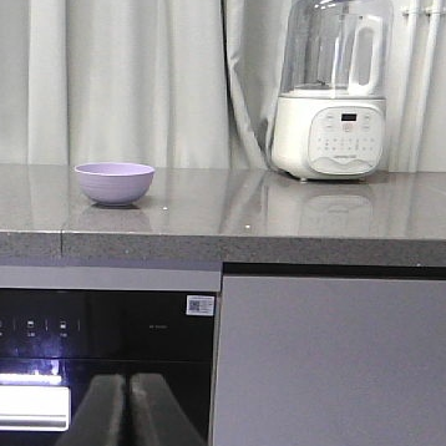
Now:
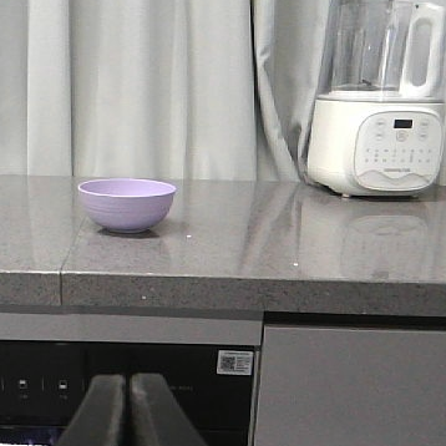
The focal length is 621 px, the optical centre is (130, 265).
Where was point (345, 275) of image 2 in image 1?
[285, 234]
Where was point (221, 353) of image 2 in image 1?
[188, 297]
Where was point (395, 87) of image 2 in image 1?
[345, 86]
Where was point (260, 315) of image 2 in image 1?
[220, 266]
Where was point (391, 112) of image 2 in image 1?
[339, 107]
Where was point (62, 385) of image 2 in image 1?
[62, 325]
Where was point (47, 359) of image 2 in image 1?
[50, 304]
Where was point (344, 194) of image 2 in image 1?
[302, 178]
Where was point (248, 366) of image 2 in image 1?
[211, 308]
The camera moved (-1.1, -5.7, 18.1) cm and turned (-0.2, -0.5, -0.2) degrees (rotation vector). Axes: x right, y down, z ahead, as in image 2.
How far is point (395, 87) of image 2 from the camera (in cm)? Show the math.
Match in image 1: (345, 86)
Lens distortion: small
Without the rotation = (345, 86) rotated by (0.2, 0.5, 0.2) degrees = (352, 84)
Parallax in x = 352 - 395 = -43 px
Pixels from centre = 352 - 130 = 222 px
Depth = (focal length * move right - pixels from centre * move ahead) / parallax = (621 * (-1.1) - 222 * 18.1) / (-43) = (-683.1 - 4018.2) / (-43) = -4701.3 / (-43) = 109.3 cm
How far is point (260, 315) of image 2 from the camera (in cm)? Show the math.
Match in image 1: (220, 266)
Lens distortion: small
Without the rotation = (220, 266) rotated by (0.2, 0.5, 0.2) degrees = (226, 264)
Parallax in y = 264 - 315 = -51 px
Pixels from centre = 264 - 265 = -1 px
Depth = (focal length * move down - pixels from centre * move ahead) / parallax = (621 * (-5.7) - (-1) * 18.1) / (-51) = (-3539.7 - (-18.1)) / (-51) = -3521.6 / (-51) = 69.1 cm
